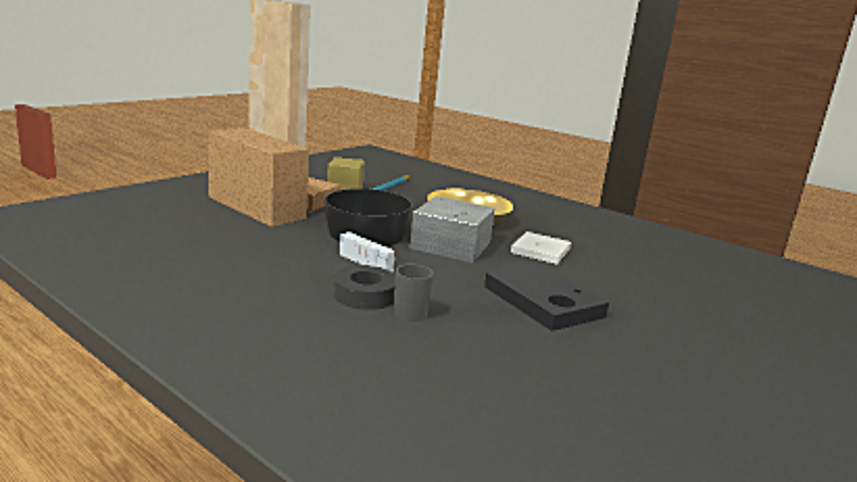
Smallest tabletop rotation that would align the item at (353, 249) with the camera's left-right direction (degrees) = 38
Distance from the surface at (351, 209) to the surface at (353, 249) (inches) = 5
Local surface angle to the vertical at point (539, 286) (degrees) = 89
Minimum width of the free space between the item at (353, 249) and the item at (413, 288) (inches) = 3
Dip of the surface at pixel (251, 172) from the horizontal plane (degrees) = 90
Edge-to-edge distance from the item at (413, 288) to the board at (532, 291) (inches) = 4
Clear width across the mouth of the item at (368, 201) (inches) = 4
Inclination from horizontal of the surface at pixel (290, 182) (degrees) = 90
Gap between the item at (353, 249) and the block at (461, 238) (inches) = 3
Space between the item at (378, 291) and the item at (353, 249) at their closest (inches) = 1
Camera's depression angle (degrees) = 21
